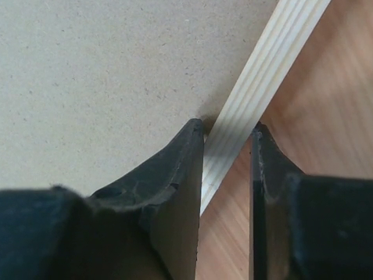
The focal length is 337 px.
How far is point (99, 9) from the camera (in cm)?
14.9
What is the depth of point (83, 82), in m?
0.170
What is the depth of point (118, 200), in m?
0.068
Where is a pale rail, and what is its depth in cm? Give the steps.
Position in the image: (298, 8)
Opposite edges: (259, 39), (294, 60)
Apparent span = √((294 - 259)² + (60 - 39)²) = 41 px
Actual span ≈ 1.5 cm
Distance from the camera = focal length · actual span / apparent span = 337 · 1.5 / 41 = 12.3 cm
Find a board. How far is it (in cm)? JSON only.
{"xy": [64, 24], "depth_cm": 15.9}
